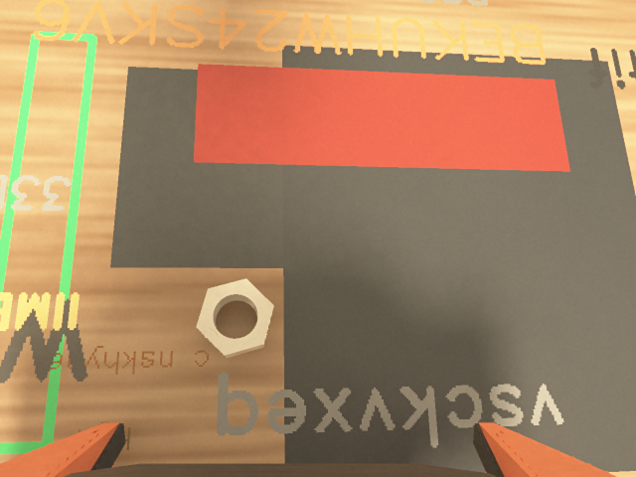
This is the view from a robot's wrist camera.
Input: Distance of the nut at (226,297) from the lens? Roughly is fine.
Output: I'd say 127 millimeters.
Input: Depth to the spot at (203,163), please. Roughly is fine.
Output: Estimated at 144 millimeters.
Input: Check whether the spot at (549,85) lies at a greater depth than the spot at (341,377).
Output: yes
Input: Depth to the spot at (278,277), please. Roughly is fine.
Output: Approximately 137 millimeters.
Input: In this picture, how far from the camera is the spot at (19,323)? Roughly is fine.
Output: Around 127 millimeters.
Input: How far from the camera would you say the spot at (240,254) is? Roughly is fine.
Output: Depth: 138 millimeters.
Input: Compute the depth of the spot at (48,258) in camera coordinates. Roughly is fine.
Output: The depth is 132 millimeters.
